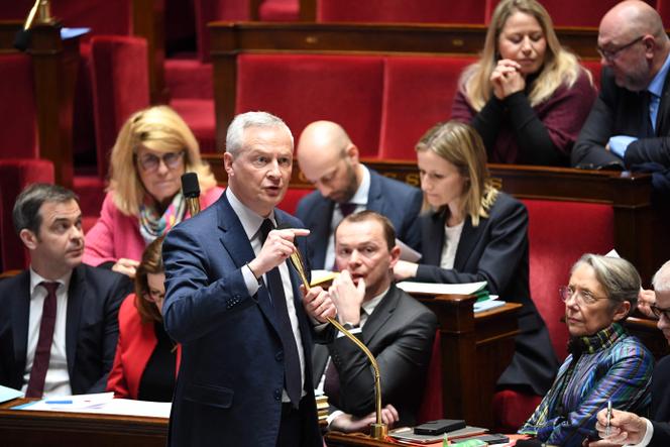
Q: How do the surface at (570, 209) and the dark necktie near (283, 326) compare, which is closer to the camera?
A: The dark necktie near (283, 326).
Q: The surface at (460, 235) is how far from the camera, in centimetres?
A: 548.3 cm.
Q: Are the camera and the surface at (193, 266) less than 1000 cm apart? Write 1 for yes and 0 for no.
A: 1
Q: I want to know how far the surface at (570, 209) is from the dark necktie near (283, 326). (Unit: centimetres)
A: 161.8 cm.
